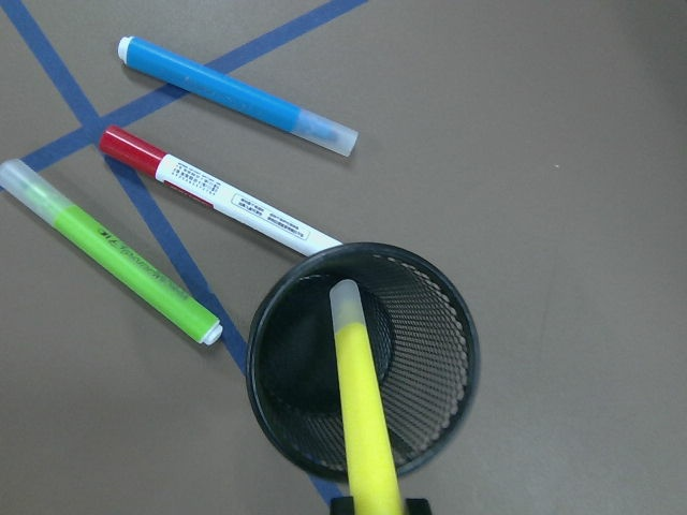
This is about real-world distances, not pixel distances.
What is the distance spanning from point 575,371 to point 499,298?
68mm

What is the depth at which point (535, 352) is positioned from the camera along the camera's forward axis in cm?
30.4

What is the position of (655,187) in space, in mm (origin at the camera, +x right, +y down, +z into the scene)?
(210, -49, 334)

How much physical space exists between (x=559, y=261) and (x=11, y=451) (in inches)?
12.60

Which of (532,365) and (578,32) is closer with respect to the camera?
(532,365)

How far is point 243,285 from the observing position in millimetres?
272

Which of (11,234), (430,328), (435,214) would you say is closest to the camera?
(430,328)

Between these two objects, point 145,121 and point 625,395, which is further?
point 625,395

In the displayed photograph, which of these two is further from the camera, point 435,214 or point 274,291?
point 435,214

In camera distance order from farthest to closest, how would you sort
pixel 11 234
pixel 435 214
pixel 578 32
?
pixel 578 32
pixel 435 214
pixel 11 234

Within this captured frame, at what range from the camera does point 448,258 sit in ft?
0.978

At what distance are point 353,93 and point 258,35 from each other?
0.063 metres

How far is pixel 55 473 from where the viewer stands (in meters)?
0.244

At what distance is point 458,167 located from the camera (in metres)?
0.304

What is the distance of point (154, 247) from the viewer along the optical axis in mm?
264

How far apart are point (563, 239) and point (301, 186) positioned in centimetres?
16.9

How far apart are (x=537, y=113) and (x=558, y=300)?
0.120 m

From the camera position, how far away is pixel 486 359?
0.298 m

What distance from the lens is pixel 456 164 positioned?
304mm

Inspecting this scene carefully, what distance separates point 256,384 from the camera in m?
0.180

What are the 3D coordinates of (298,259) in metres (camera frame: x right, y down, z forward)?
(-0.025, 0.000, 0.279)

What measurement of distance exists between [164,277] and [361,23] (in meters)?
0.188

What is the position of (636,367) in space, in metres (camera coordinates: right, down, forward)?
(0.187, 0.069, 0.318)
